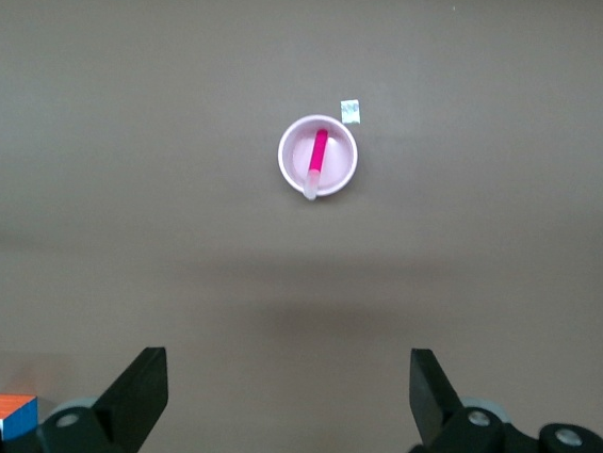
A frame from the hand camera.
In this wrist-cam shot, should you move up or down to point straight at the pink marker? Up.
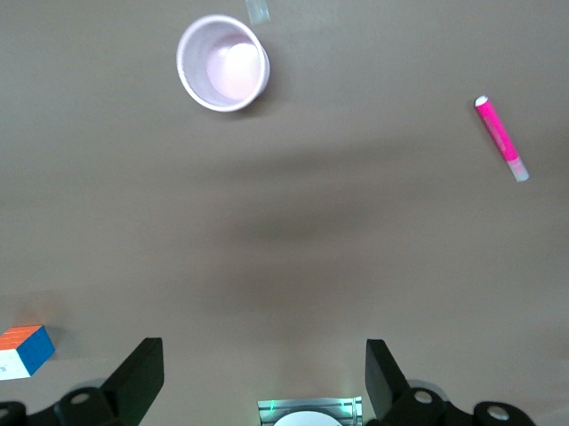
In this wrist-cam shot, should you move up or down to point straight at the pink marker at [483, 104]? Up.
